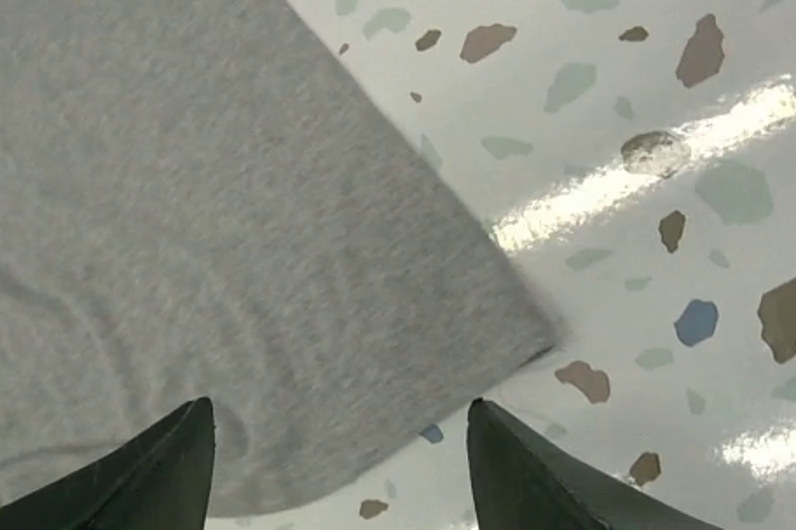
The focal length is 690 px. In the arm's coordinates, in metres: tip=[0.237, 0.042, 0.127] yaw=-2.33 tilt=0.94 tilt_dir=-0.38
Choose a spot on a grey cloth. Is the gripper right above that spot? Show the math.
Grey cloth: pixel (89, 194)
Where the gripper would land: (488, 373)
Offset right in the picture ≈ -0.197 m
Offset up in the picture ≈ 0.082 m
Picture right, in the arm's axes = (cos(yaw), sin(yaw)) = (cos(-2.33), sin(-2.33)) = (-0.688, -0.725)
Picture up, in the arm's axes = (-sin(yaw), cos(yaw)) = (0.725, -0.688)
Move = offset right × picture right + offset up × picture up = -0.197 × (-0.688, -0.725) + 0.082 × (0.725, -0.688) = (0.195, 0.086) m
Target = tip + move = (0.237, 0.042) + (0.195, 0.086) = (0.432, 0.128) m
Length of the move = √(0.195² + 0.086²) = 0.213 m
Lined up (within 0.02 m)? 0.213 ≥ 0.02, so no
